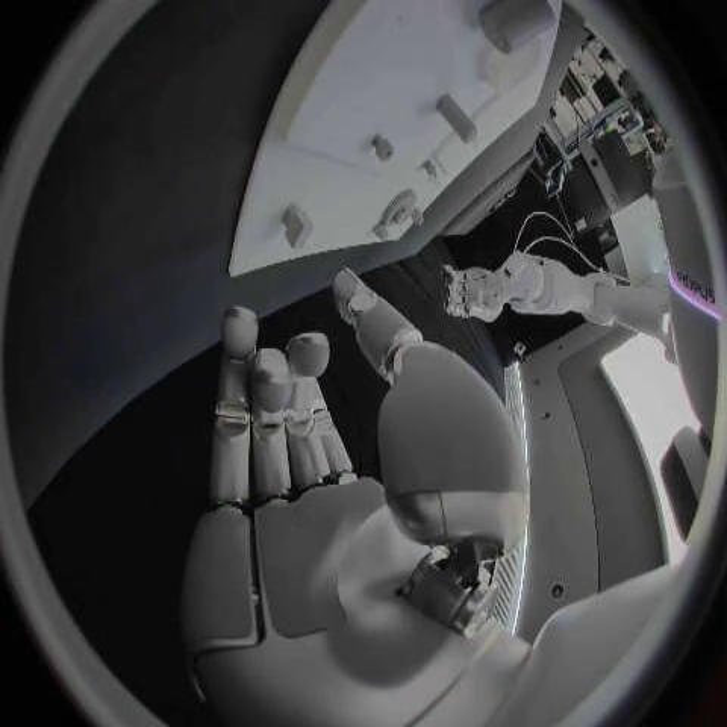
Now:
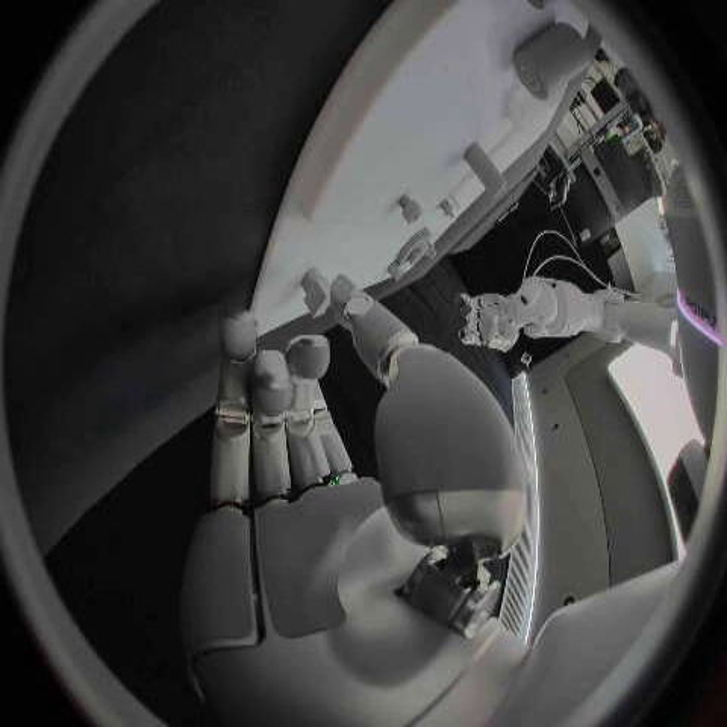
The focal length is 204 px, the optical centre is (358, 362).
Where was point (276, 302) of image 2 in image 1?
[257, 241]
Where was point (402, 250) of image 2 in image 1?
[386, 210]
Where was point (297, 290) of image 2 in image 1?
[278, 226]
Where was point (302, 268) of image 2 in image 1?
[282, 205]
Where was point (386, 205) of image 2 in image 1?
[362, 144]
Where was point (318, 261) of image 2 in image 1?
[300, 199]
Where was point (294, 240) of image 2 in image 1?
[275, 170]
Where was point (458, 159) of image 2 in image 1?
[431, 109]
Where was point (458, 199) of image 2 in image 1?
[442, 161]
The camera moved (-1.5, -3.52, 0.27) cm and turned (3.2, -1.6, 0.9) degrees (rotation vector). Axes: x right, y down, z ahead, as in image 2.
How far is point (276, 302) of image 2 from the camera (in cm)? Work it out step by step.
In image 1: (257, 241)
Lens distortion: too large to triangulate
Depth by eye ≈ 14.6 cm
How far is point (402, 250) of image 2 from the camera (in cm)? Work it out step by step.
In image 1: (386, 210)
Lens distortion: too large to triangulate
Depth by eye ≈ 27.3 cm
